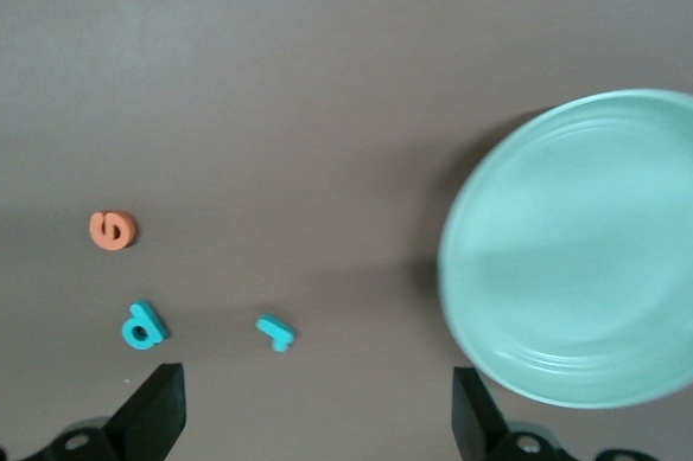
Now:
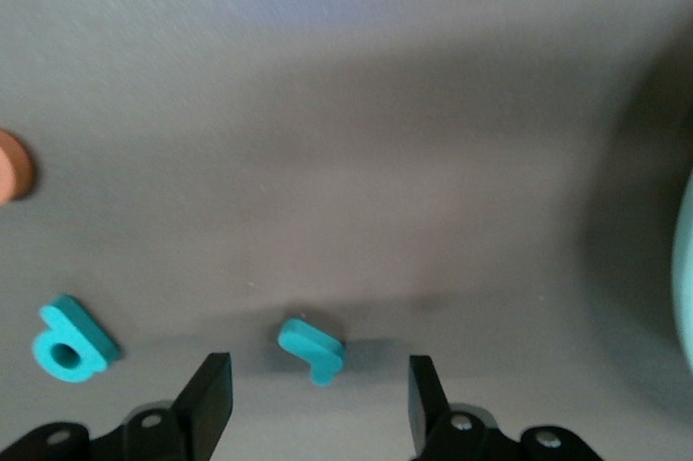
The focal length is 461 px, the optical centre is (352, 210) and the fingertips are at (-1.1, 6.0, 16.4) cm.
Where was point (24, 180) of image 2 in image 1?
[132, 237]
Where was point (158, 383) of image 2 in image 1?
[188, 352]
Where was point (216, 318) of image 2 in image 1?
[224, 312]
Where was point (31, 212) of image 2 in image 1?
[133, 253]
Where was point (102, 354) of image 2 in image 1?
[160, 333]
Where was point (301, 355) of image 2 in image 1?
[268, 332]
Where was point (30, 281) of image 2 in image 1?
[126, 291]
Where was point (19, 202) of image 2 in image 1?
[128, 248]
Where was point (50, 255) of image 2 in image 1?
[139, 276]
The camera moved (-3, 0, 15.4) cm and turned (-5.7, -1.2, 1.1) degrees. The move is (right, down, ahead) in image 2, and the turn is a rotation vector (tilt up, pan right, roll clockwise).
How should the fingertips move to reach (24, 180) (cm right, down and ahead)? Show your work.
Match in image 1: (132, 237)
Lens distortion: small
With the camera's turn undone = (132, 237) rotated by (5.7, 1.2, -1.1) degrees = (144, 195)
Shift in x = 144 - 24 = 120 px
Pixels from centre = 144 - 352 = -208 px
Depth = (focal length * move right - pixels from centre * move ahead) / shift = (461 * (-3) - (-208) * 15.4) / 120 = (-1383 - (-3203.2)) / 120 = 1820.2 / 120 = 15.2 cm
Right of the camera ≈ -11.0 cm
Down from the camera ≈ -1.0 cm
Offset = (right, down, depth) - fingertips = (-11.0, -1.0, 15.2) - (-1.1, 6.0, 16.4) = (-9.9, -7.0, -1.2) cm
Would closing now pinch that exact spot? no
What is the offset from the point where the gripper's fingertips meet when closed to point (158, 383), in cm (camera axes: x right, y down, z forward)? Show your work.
Match in image 1: (188, 352)
Lens distortion: small
With the camera's turn undone = (188, 352) rotated by (5.7, 1.2, -1.1) degrees = (205, 305)
Shift in y = 305 - 383 = -78 px
Pixels from centre = 305 - 210 = 95 px
Depth = (focal length * move down - pixels from centre * move ahead) / shift = (461 * 0 - 95 * 15.4) / (-78) = (0 - 1463) / (-78) = -1463 / (-78) = 18.8 cm
Right of the camera ≈ -8.0 cm
Down from the camera ≈ 7.1 cm
Offset = (right, down, depth) - fingertips = (-8.0, 7.1, 18.8) - (-1.1, 6.0, 16.4) = (-6.9, 1.1, 2.4) cm
Would closing now pinch that exact spot? no
